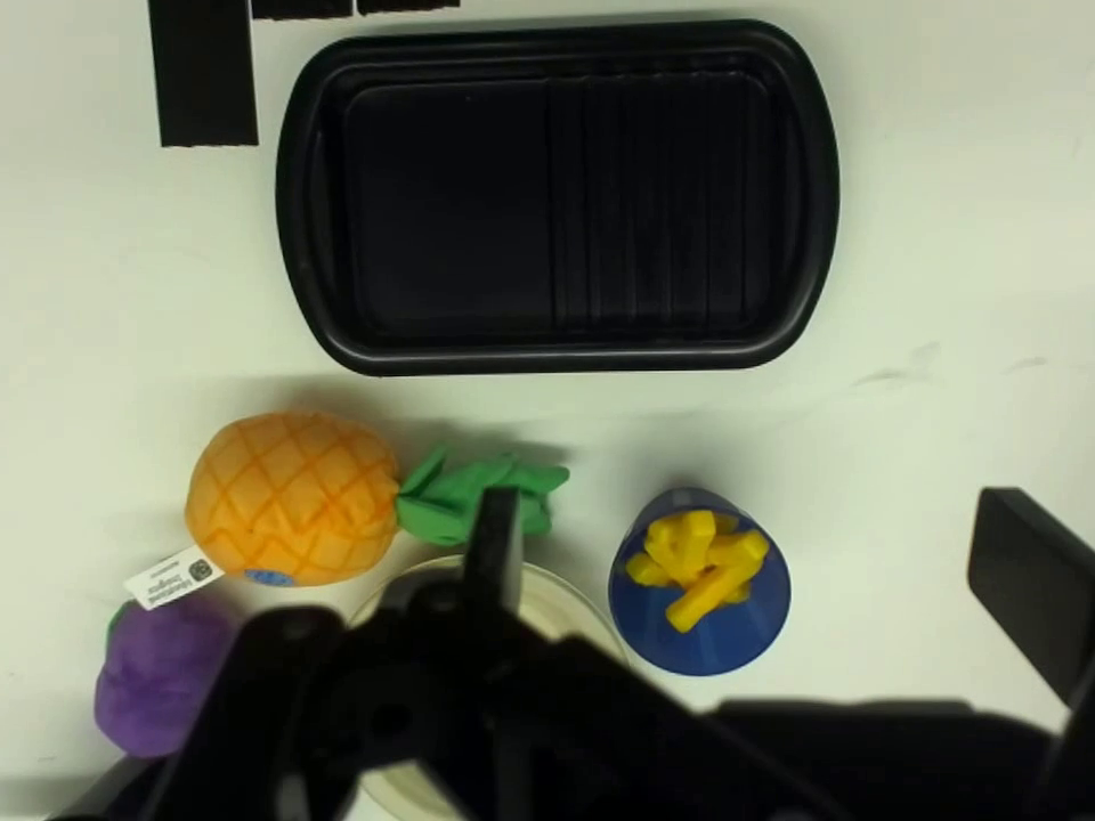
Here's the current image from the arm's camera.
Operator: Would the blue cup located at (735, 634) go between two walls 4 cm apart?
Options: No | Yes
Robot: No
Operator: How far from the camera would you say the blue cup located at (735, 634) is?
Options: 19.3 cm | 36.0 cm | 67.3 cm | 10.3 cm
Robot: 36.0 cm
